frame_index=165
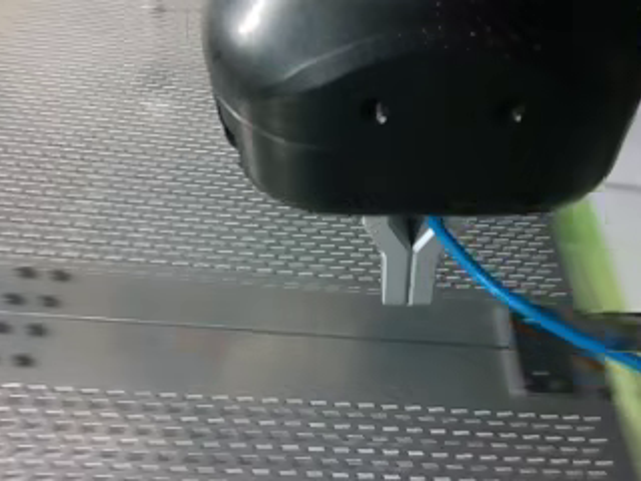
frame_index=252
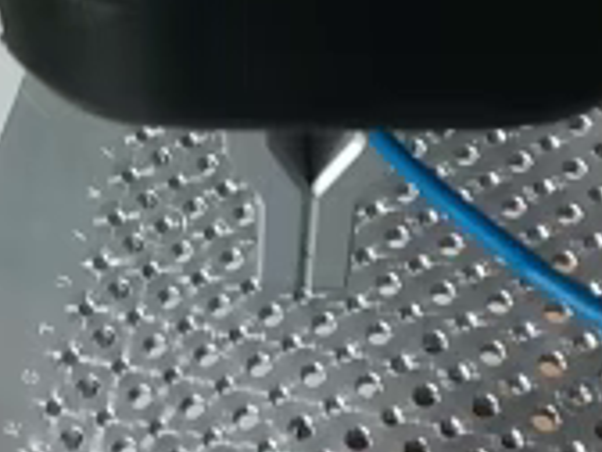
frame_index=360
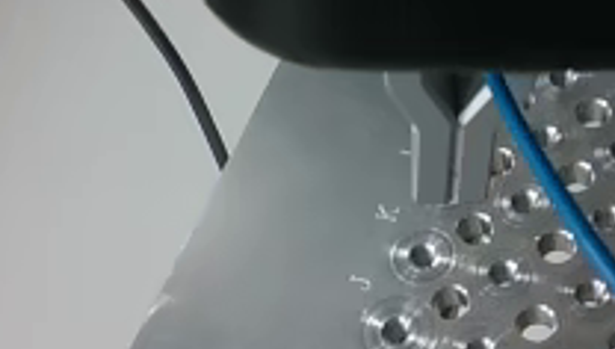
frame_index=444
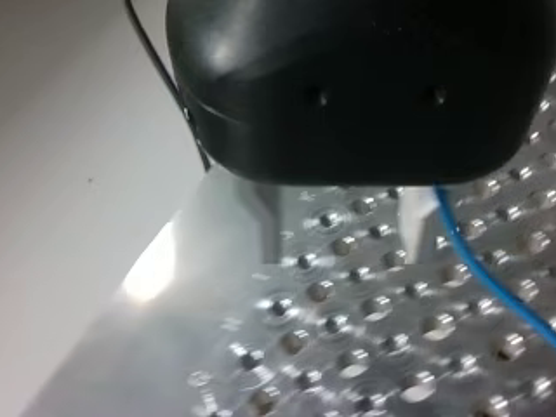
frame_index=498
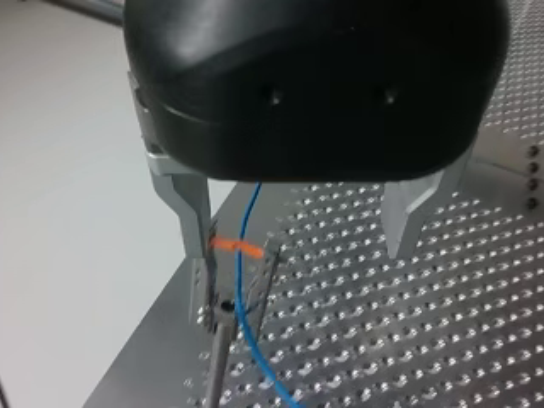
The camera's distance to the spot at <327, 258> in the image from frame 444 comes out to 187 millimetres.
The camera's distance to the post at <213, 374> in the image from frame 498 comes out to 251 millimetres.
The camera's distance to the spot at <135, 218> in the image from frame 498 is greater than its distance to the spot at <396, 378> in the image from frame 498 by 73 millimetres.
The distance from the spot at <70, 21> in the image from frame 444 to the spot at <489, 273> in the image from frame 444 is 2068 millimetres.
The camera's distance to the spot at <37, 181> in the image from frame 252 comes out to 438 millimetres.
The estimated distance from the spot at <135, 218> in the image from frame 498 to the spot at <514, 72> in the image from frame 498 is 532 millimetres.
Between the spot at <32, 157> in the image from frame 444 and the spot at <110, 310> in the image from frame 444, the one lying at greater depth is the spot at <32, 157> in the image from frame 444.
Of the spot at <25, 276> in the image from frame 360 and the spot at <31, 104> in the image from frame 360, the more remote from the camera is the spot at <31, 104> in the image from frame 360.
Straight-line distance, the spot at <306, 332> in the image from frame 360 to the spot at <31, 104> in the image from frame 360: 1103 millimetres.
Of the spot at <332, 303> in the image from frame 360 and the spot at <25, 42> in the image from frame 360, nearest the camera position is the spot at <332, 303> in the image from frame 360.
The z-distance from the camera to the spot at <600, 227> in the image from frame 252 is 407 millimetres.
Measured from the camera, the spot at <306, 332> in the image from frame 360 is 213 millimetres away.
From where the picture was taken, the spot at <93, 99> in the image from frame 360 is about 1217 millimetres away.
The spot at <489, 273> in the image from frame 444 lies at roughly 165 millimetres from the camera.
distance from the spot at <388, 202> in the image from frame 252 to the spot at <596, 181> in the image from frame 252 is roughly 77 millimetres
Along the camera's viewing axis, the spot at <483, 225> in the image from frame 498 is 464 millimetres out.
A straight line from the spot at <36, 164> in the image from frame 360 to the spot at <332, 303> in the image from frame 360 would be 1027 millimetres long.
